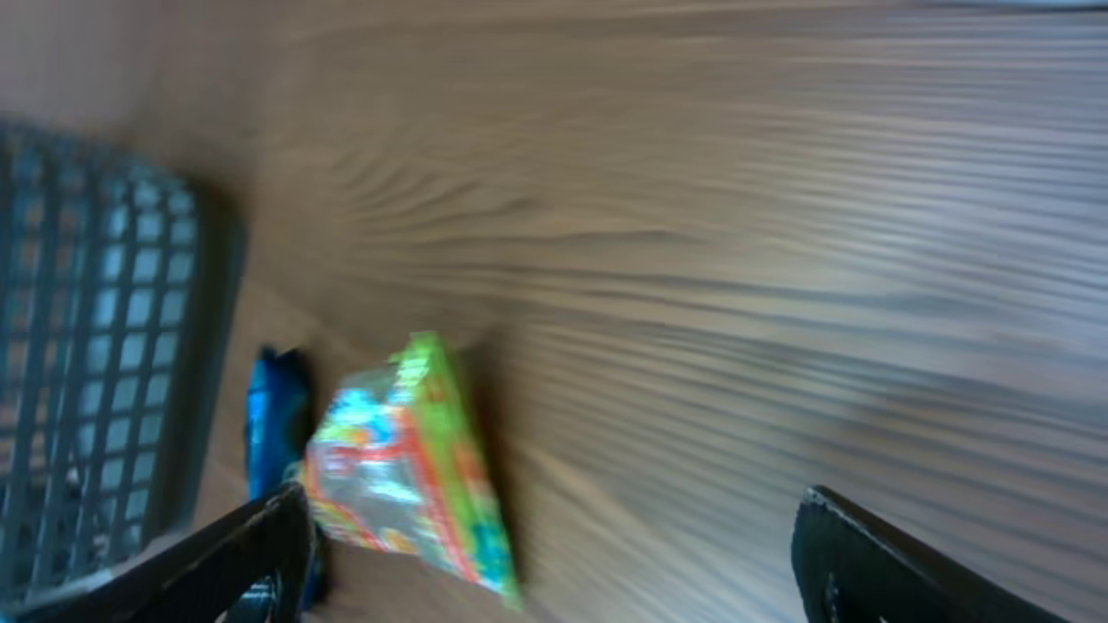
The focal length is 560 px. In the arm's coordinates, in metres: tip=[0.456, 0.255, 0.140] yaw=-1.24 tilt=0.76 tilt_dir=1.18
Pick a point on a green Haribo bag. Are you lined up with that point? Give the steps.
Green Haribo bag: at (418, 476)
Spot straight below the gripper: (775, 415)
Error right in the picture: about -0.154 m
Error up in the picture: about -0.038 m
Picture right, in the arm's axes = (cos(yaw), sin(yaw)) = (cos(-1.24), sin(-1.24)) = (0.325, -0.946)
Picture up, in the arm's axes = (-sin(yaw), cos(yaw)) = (0.946, 0.325)
Move = error right * picture right + error up * picture up = -0.154 * (0.325, -0.946) + (-0.038) * (0.946, 0.325) = (-0.086, 0.133) m
New position = tip + move = (0.456, 0.255) + (-0.086, 0.133) = (0.370, 0.388) m
Distance to move = sqrt((-0.086)^2 + 0.133^2) = 0.158 m
Lined up (within 0.02 m)? 0.158 >= 0.02, so no
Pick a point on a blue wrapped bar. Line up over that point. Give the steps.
Blue wrapped bar: at (274, 424)
Spot straight below the gripper: (775, 415)
Error right in the picture: about -0.314 m
Error up in the picture: about -0.031 m
Picture right, in the arm's axes = (cos(yaw), sin(yaw)) = (cos(-1.24), sin(-1.24)) = (0.325, -0.946)
Picture up, in the arm's axes = (-sin(yaw), cos(yaw)) = (0.946, 0.325)
Move = error right * picture right + error up * picture up = -0.314 * (0.325, -0.946) + (-0.031) * (0.946, 0.325) = (-0.131, 0.287) m
New position = tip + move = (0.456, 0.255) + (-0.131, 0.287) = (0.325, 0.542) m
Distance to move = sqrt((-0.131)^2 + 0.287^2) = 0.315 m
Lined up before the move (within 0.02 m)? 0.315 >= 0.02, so no
